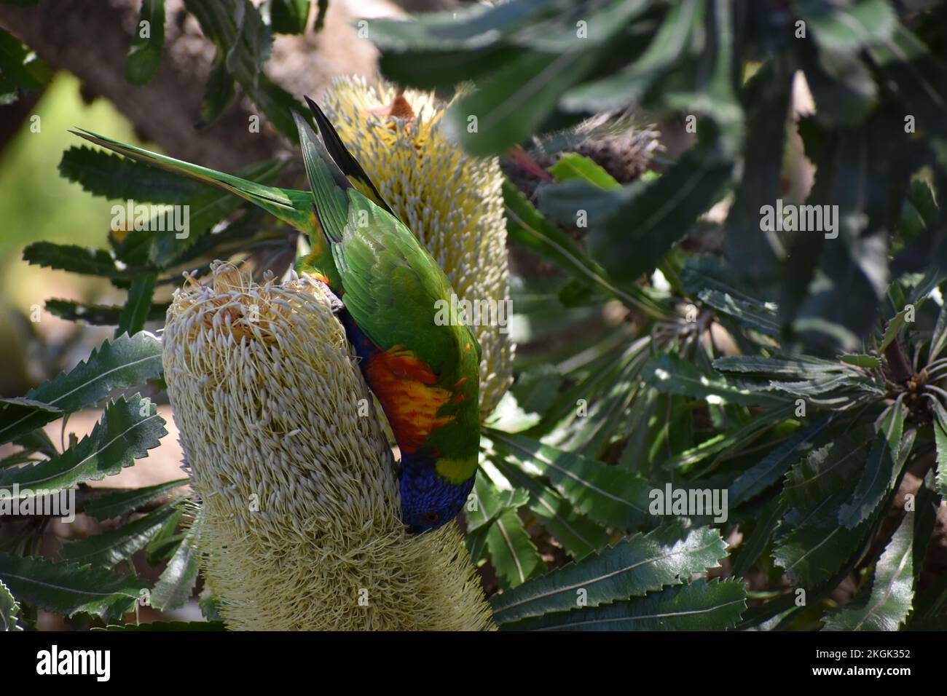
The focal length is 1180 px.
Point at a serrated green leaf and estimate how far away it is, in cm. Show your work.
Position in the image: (656, 610)
Endpoints: (503, 627), (745, 600)
Apparent size = √((745 - 503)² + (627 - 600)²) = 244 px
Physical size ≈ 10.3 cm
Distance = focal length × physical size / apparent size = 1180 × 10.3 / 244 = 49.8 cm
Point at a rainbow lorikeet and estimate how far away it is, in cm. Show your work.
Position in the image: (400, 333)
Endpoints: (312, 101), (460, 507)
Apparent size = √((460 - 312)² + (507 - 101)²) = 432 px
Physical size ≈ 18.1 cm
Distance = focal length × physical size / apparent size = 1180 × 18.1 / 432 = 49.4 cm
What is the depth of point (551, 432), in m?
0.637
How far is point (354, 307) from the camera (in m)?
0.496
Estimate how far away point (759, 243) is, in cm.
34.2
